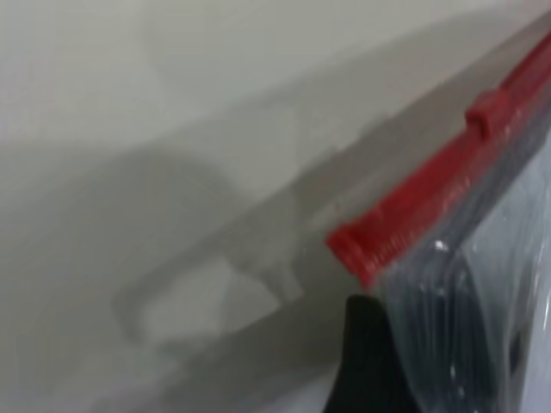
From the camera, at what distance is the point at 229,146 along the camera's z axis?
0.13 meters

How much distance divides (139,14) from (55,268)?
0.198 feet

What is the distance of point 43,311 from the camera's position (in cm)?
10.8

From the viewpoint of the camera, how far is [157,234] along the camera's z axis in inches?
4.80

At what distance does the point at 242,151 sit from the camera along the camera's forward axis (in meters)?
0.14

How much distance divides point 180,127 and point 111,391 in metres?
0.06

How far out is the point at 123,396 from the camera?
0.378 ft

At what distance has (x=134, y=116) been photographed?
121 mm

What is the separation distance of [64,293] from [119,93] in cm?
4.6

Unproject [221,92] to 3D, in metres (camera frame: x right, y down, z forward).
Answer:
(-0.015, -0.030, 0.133)

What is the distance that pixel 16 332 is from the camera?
0.11m

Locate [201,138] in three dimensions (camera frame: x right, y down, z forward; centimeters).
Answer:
(-2.0, -1.8, 12.9)

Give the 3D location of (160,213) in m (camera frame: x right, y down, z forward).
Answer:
(-0.028, 0.000, 0.123)

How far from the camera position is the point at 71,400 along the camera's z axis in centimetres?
11.0

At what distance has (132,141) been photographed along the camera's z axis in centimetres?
12.0

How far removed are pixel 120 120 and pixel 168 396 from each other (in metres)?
0.06
